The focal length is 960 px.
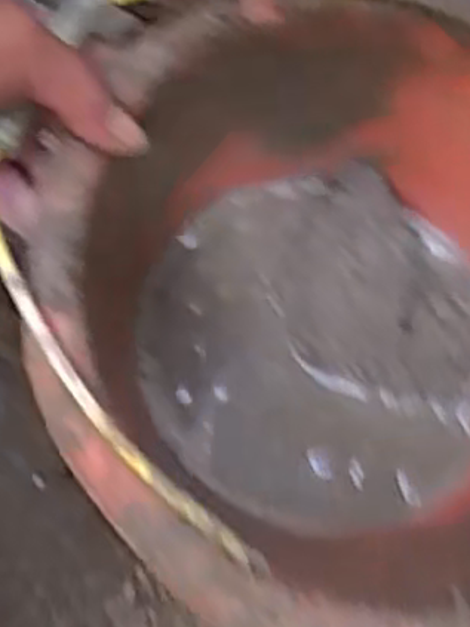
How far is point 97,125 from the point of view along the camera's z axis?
375 mm

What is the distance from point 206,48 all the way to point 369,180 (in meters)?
0.160

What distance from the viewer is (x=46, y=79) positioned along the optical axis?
13.99 inches

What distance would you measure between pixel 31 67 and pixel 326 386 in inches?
10.03

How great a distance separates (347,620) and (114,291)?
0.201 meters

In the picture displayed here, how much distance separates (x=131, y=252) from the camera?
19.04 inches

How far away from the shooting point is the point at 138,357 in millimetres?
531

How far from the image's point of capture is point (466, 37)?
43.1 centimetres

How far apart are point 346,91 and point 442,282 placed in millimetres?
130

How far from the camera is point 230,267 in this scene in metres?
0.557

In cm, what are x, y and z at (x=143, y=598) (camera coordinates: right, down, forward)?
(-5.1, 15.7, 57.0)

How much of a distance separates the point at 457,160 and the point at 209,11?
16.9 centimetres

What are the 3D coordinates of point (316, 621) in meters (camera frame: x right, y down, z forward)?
(0.030, 0.110, 0.367)

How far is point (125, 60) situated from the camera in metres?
0.398

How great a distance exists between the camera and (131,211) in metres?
0.462

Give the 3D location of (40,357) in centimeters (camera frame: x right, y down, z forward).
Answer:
(-7.1, 1.5, 36.2)

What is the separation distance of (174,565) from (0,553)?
0.247 metres

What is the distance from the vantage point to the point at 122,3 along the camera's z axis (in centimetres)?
39.7
